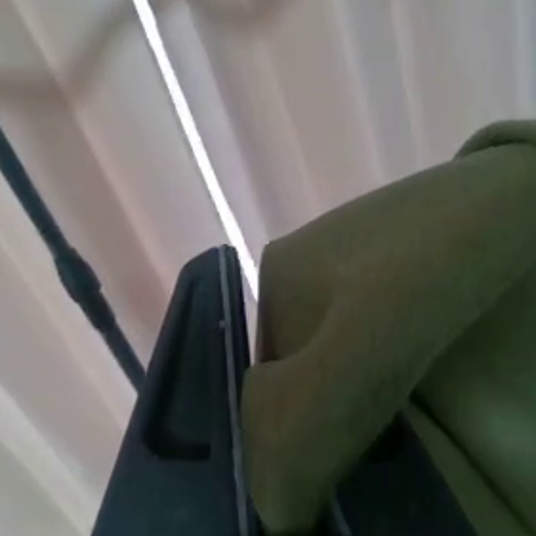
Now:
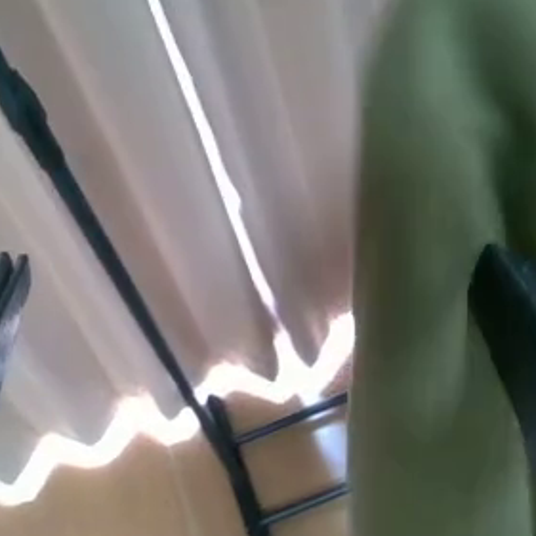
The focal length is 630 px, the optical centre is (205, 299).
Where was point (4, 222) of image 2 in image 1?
[56, 343]
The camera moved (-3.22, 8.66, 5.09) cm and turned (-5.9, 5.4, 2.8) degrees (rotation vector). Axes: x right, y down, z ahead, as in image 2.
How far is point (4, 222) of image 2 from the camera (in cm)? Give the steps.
In image 1: (56, 343)
Lens distortion: small
With the camera's turn undone = (56, 343) rotated by (5.9, -5.4, -2.8) degrees = (-7, 287)
Disparity in y = 287 - 222 = 65 px
Pixels from centre = 287 - 299 = -12 px
Depth = (focal length * move down - pixels from centre * move ahead) / disparity = (630 * 8.66 - (-12) * 5.09) / 65 = (5455.8 - (-61.08)) / 65 = 5516.88 / 65 = 84.9 cm
